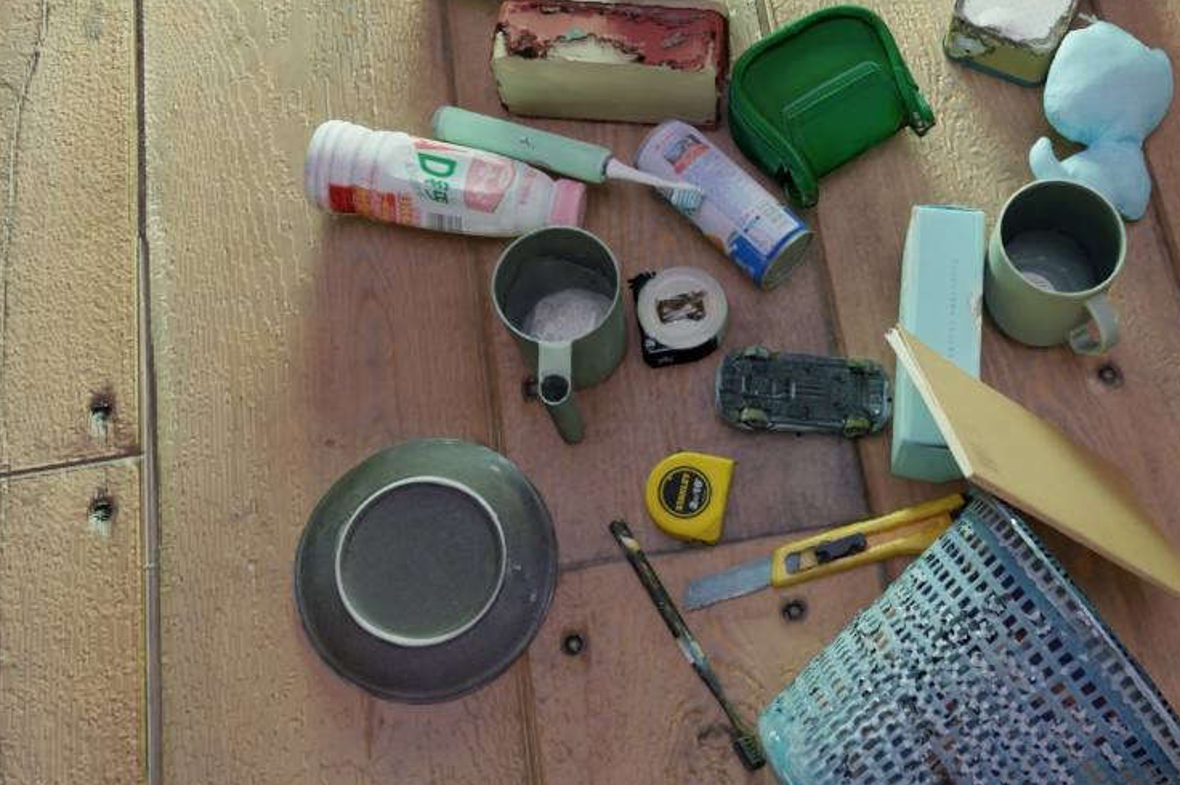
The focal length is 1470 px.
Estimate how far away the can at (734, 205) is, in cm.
104.8
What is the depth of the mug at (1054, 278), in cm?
98.2
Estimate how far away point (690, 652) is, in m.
0.945
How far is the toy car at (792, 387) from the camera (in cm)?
100.1
